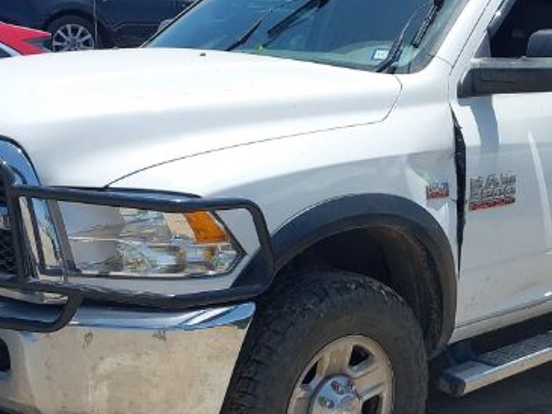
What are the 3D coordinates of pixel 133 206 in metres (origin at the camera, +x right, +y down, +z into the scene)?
(-0.37, 0.00, 2.68)

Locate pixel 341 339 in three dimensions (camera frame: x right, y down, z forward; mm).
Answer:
(207, 422, 3252)

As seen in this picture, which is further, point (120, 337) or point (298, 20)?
point (298, 20)

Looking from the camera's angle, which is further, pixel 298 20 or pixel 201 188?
pixel 298 20

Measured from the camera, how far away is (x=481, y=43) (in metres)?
3.78

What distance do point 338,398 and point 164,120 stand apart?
1.05 m

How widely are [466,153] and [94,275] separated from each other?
1451 millimetres

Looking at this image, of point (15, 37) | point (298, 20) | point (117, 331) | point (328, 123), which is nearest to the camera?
point (117, 331)

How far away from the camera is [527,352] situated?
13.2ft

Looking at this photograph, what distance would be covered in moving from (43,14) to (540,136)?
8799 millimetres

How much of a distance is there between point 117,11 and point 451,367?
9.14 meters

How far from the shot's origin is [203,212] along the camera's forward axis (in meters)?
2.85

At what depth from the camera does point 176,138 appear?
3016 millimetres

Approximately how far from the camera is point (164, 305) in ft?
9.16

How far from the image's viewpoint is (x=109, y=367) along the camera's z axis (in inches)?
110

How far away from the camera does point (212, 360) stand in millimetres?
2863

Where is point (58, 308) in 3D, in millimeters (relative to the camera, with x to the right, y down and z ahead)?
(-595, 281, 2841)

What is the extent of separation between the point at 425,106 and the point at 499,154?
37cm

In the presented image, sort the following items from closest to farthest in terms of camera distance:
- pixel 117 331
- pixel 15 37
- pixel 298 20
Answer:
pixel 117 331 → pixel 298 20 → pixel 15 37

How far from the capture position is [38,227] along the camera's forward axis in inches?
112

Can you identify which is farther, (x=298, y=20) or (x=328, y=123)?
(x=298, y=20)

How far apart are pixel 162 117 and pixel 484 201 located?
128 centimetres

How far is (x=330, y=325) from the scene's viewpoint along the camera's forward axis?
3.16 metres
